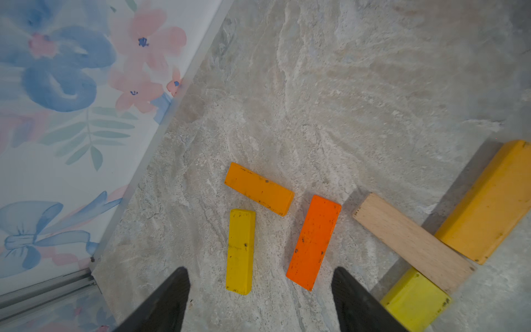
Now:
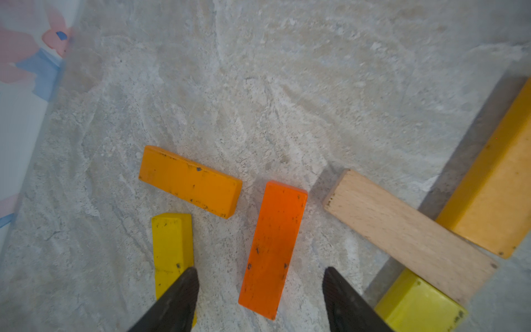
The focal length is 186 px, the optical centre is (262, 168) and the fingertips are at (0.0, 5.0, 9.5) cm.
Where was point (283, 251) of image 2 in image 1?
[321, 243]
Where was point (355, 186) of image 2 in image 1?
[375, 204]
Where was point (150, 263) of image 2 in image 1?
[221, 243]
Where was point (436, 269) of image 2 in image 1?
[430, 267]
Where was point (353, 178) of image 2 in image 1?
[374, 199]
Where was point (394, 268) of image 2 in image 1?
[402, 266]
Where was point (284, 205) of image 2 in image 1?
[324, 211]
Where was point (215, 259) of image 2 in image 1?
[269, 245]
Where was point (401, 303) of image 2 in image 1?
[404, 289]
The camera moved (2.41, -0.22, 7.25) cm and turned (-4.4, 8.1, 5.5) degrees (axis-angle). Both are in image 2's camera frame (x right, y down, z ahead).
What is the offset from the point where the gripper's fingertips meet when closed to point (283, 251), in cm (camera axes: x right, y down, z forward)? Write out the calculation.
Match in image 1: (321, 243)
Lens distortion: small
Without the rotation = (321, 243) rotated by (4.4, -8.1, -5.5) degrees = (298, 220)
Shift in y = 220 - 251 = -31 px
Pixels from centre = 220 - 168 = 52 px
Depth = (focal length * move down - pixels from centre * move ahead) / shift = (186 * (-0.22) - 52 * 7.25) / (-31) = (-40.92 - 377) / (-31) = -417.92 / (-31) = 13.5 cm
Right of the camera: about 1.6 cm
Down from the camera: about 5.6 cm
From the fingertips = (right, down, depth) - fingertips = (1.6, 5.6, 13.5) - (0.0, 5.0, 9.5) = (1.6, 0.6, 4.0) cm
Between the fingers? no
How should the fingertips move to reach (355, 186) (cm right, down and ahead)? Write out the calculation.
Match in image 1: (375, 204)
Lens distortion: small
Without the rotation = (375, 204) rotated by (4.4, -8.1, -5.5) degrees = (343, 178)
Shift in x = 343 - 355 = -12 px
Pixels from centre = 343 - 262 = 81 px
Depth = (focal length * move right - pixels from centre * move ahead) / shift = (186 * 2.41 - 81 * 7.25) / (-12) = (448.26 - 587.25) / (-12) = -138.99 / (-12) = 11.6 cm
Right of the camera: about 5.9 cm
Down from the camera: about 1.0 cm
From the fingertips = (right, down, depth) - fingertips = (5.9, 1.0, 11.6) - (0.0, 5.0, 9.5) = (5.9, -4.0, 2.1) cm
Between the fingers? no
